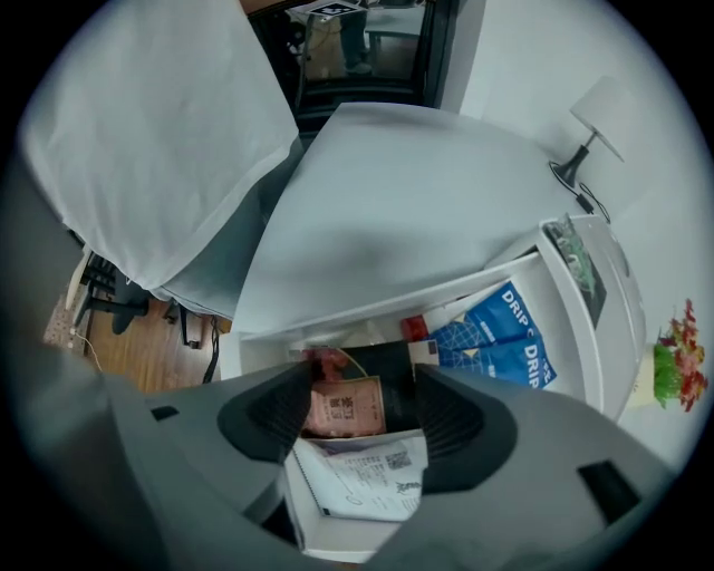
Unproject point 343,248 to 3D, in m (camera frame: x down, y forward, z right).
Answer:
(-0.036, 0.173, -0.016)

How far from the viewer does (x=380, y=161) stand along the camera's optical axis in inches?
9.34

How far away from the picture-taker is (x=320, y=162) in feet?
0.798

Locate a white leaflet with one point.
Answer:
(364, 482)

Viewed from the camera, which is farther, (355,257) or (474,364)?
(355,257)

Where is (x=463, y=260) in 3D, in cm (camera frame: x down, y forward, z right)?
(-2.4, 16.3, 11.4)

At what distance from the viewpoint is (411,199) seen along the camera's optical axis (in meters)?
0.200

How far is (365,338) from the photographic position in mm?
109

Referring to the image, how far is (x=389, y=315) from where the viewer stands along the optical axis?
0.385 ft

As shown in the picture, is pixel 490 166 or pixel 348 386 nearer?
pixel 348 386

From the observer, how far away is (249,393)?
4.8 centimetres

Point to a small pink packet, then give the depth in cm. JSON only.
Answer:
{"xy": [345, 406], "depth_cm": 9.0}

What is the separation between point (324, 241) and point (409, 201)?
0.397 ft

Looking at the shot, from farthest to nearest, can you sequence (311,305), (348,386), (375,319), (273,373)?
(311,305)
(375,319)
(348,386)
(273,373)

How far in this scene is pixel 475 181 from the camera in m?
0.219

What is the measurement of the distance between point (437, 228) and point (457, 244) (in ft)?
0.099

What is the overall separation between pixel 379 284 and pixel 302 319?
7.7 cm

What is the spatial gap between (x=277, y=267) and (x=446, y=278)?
175 millimetres

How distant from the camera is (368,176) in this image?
0.221 m
